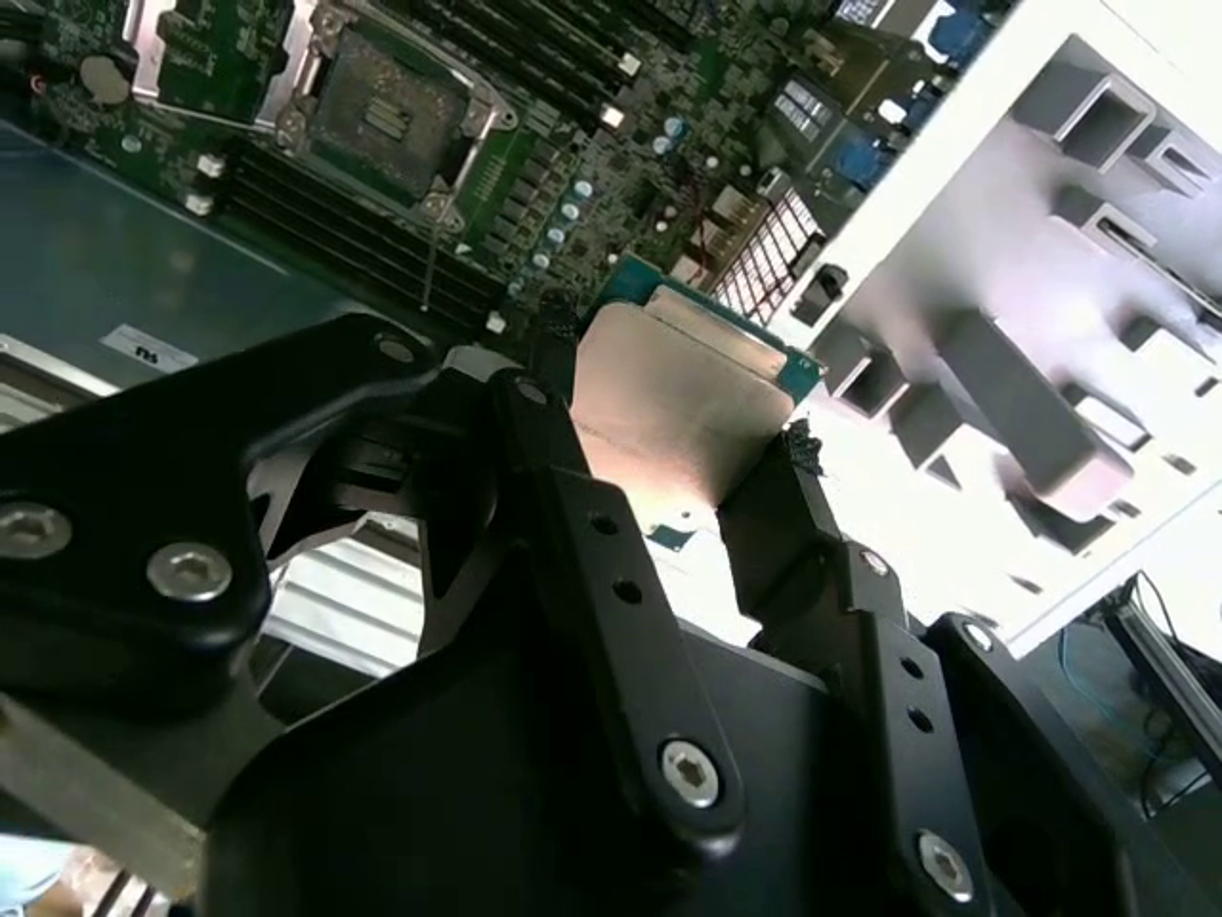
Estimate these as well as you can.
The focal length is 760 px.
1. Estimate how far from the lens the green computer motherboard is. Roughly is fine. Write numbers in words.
Thirty-five centimetres
